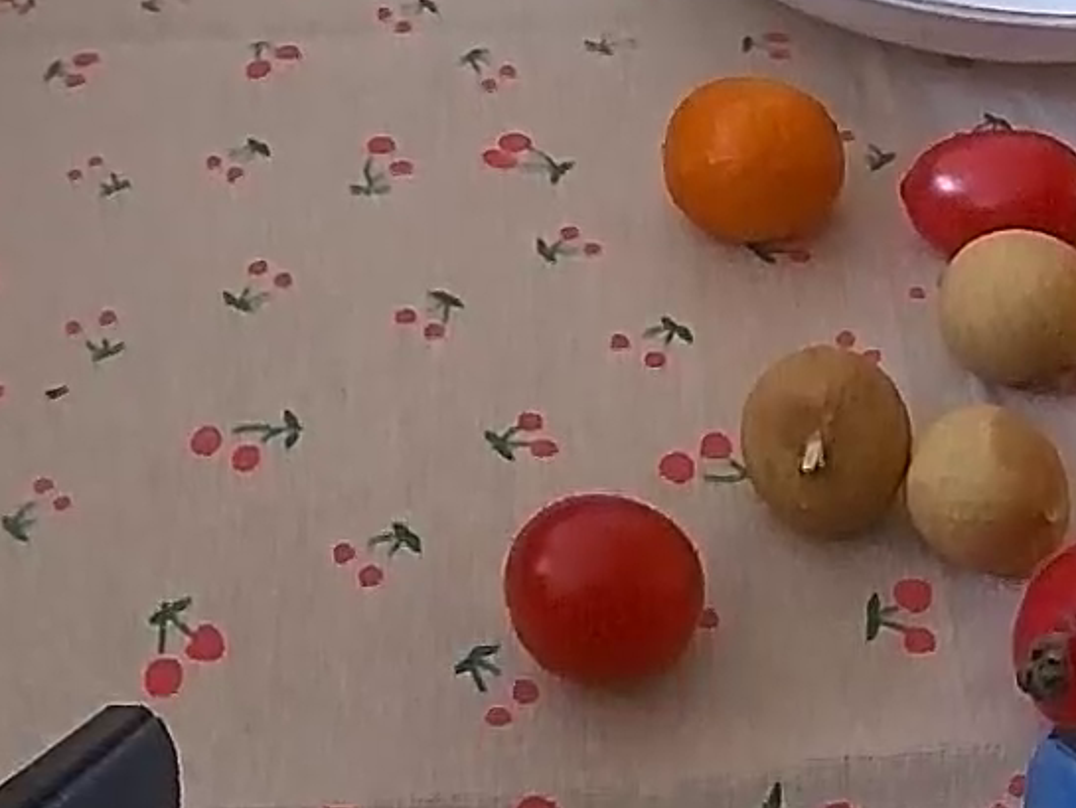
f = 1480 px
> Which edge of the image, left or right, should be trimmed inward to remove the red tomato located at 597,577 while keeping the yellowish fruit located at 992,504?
Left.
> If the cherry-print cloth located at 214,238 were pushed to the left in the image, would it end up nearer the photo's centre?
No.
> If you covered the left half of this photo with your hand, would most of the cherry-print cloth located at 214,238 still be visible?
No.
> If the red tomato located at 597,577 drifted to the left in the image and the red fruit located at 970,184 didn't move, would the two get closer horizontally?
No.
